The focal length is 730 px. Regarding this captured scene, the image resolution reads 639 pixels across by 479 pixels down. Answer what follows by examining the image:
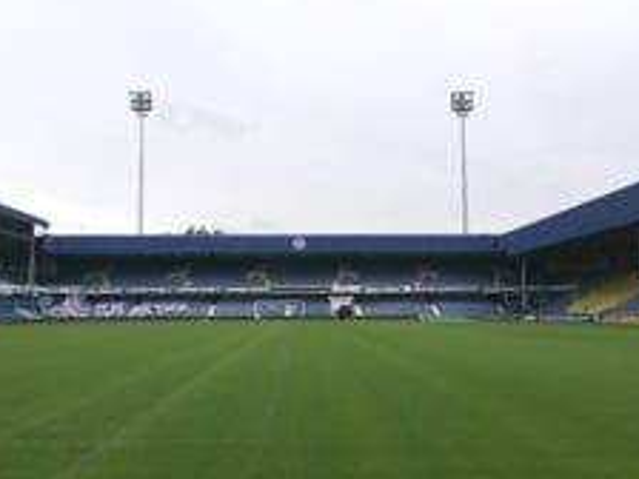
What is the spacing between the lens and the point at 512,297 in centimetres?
6918

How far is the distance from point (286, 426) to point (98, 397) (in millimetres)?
3497

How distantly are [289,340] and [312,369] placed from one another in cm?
1171

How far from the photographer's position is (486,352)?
19.2 m

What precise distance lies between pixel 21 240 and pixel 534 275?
4696cm

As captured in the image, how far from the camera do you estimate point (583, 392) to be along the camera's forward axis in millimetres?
10297

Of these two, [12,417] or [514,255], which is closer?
[12,417]

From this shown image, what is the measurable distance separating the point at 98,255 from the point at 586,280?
4410 cm

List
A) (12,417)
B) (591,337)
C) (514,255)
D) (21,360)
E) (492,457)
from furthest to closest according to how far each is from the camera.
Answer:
(514,255) > (591,337) > (21,360) > (12,417) > (492,457)

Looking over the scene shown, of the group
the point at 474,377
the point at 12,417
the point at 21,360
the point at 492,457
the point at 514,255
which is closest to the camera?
the point at 492,457

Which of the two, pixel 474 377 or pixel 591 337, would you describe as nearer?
pixel 474 377

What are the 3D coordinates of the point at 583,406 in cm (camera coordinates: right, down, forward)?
(324, 207, 887)

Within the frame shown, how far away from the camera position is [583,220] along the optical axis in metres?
47.2

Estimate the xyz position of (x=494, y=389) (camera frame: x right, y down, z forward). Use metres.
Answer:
(2.60, 2.25, 10.72)

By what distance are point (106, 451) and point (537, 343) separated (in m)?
19.3

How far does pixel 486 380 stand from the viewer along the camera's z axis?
11.9 m

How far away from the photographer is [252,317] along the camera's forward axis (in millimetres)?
66039

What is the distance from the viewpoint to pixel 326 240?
67878mm

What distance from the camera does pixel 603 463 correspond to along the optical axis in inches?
226

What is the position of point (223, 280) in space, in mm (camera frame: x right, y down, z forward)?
(-9262, 4194, 70251)

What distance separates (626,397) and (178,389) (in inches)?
247

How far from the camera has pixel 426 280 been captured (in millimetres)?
70118

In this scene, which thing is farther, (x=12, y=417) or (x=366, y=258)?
(x=366, y=258)
